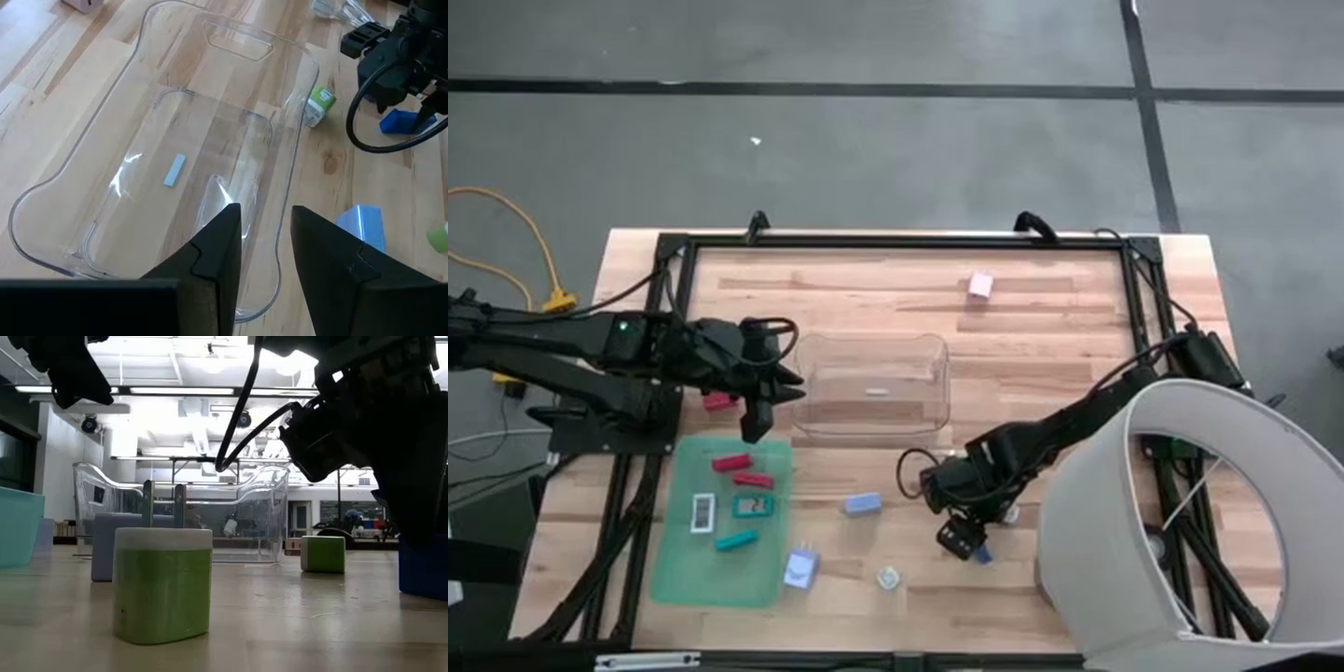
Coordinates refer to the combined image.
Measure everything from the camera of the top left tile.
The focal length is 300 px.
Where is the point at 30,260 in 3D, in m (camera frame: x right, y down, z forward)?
(-0.168, 0.080, 0.268)

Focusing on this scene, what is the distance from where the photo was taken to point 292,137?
0.375m

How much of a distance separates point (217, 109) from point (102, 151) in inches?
5.58

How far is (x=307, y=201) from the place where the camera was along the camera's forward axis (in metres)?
0.336

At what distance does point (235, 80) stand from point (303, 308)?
0.283 meters

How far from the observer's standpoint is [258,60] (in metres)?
0.428

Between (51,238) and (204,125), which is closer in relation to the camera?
(51,238)

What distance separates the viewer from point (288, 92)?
40.9cm

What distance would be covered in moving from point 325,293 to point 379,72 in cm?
26.8

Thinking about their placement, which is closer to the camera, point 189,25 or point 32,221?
point 32,221

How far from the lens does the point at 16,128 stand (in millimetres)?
321

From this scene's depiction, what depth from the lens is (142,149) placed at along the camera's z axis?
334 mm

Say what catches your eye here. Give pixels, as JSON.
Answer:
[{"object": "clear bin", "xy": [125, 111]}]

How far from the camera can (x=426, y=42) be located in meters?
0.268

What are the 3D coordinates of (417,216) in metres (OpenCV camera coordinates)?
(0.232, 0.059, 0.350)

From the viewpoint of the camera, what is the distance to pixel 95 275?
27.0 centimetres

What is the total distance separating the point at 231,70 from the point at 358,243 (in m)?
0.369

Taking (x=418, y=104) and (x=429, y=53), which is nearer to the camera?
(x=429, y=53)
